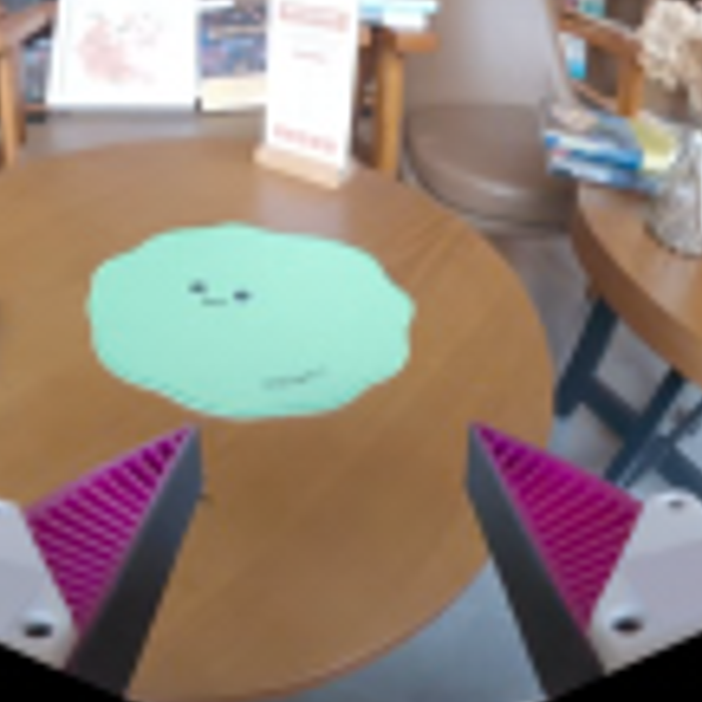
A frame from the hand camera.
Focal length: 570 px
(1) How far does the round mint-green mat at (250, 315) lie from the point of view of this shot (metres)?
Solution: 0.421
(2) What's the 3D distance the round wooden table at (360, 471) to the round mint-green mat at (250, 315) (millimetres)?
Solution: 153
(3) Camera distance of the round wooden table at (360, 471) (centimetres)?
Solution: 33.4
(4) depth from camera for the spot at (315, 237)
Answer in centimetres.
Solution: 51.1
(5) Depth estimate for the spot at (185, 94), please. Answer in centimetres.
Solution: 96.4
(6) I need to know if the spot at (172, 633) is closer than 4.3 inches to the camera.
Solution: no
